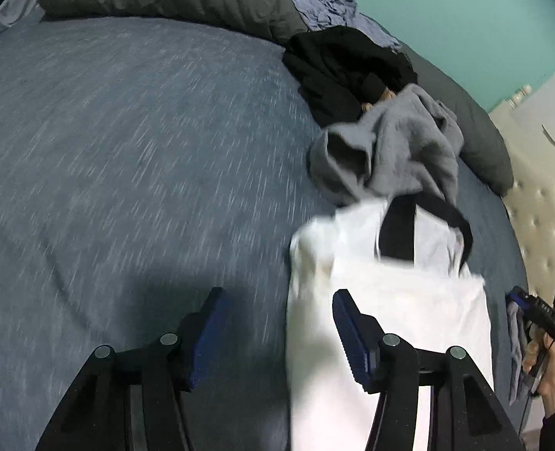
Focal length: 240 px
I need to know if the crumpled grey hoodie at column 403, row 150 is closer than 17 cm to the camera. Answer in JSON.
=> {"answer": false}
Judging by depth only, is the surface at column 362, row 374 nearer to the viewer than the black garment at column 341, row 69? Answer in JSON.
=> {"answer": true}
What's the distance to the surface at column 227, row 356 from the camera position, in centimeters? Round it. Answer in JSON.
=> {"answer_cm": 15}
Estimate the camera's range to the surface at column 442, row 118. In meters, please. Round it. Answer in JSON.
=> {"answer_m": 0.40}
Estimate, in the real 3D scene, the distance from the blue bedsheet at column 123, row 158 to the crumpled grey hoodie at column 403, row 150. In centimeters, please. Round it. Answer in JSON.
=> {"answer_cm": 33}
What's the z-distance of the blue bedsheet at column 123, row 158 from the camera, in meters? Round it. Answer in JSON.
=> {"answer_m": 0.17}
